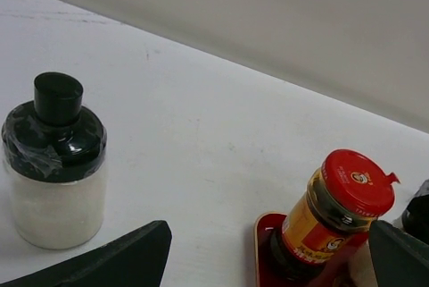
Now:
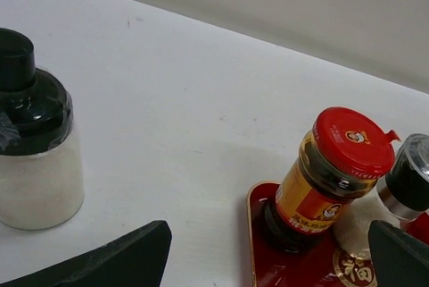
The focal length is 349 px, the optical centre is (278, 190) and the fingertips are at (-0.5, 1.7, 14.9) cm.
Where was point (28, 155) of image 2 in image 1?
[65, 182]
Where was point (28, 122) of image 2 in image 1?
[70, 154]
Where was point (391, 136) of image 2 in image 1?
[392, 178]
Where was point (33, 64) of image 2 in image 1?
[80, 104]
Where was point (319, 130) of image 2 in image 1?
[328, 171]
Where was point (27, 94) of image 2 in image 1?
[70, 128]
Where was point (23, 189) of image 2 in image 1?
[53, 212]
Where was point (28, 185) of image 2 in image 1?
[58, 208]
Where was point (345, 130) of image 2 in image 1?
[351, 172]
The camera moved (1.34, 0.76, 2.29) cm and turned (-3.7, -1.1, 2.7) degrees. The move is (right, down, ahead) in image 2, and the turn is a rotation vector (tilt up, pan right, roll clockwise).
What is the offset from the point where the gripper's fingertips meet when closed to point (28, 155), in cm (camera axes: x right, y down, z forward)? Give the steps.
Match in image 1: (65, 182)
Lens distortion: small
Without the rotation = (65, 182) rotated by (3.7, 1.1, -2.7) degrees = (73, 169)
Parallax in x = 73 − 28 = 45 px
Pixels from centre = 73 − 278 = -205 px
Depth = (focal length × move right − pixels from centre × move ahead) ÷ parallax = (349 × 1.34 − (-205) × 2.29) ÷ 45 = (467.66 − (-469.45)) ÷ 45 = 937.11 ÷ 45 = 20.8 cm
Right of the camera ≈ -15.1 cm
Down from the camera ≈ -2.1 cm
Offset = (right, down, depth) − fingertips = (-15.1, -2.1, 20.8) − (-0.5, 1.7, 14.9) = (-14.6, -3.8, 5.9) cm
Between the fingers? no
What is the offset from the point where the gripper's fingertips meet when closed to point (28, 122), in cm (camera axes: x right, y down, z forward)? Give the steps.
Match in image 1: (70, 154)
Lens distortion: small
Without the rotation = (70, 154) rotated by (3.7, 1.1, -2.7) degrees = (75, 141)
Parallax in x = 75 − 28 = 47 px
Pixels from centre = 75 − 278 = -203 px
Depth = (focal length × move right − pixels from centre × move ahead) ÷ parallax = (349 × 1.34 − (-203) × 2.29) ÷ 47 = (467.66 − (-464.87)) ÷ 47 = 932.53 ÷ 47 = 19.8 cm
Right of the camera ≈ -14.4 cm
Down from the camera ≈ -3.9 cm
Offset = (right, down, depth) − fingertips = (-14.4, -3.9, 19.8) − (-0.5, 1.7, 14.9) = (-13.9, -5.6, 4.9) cm
Between the fingers? no
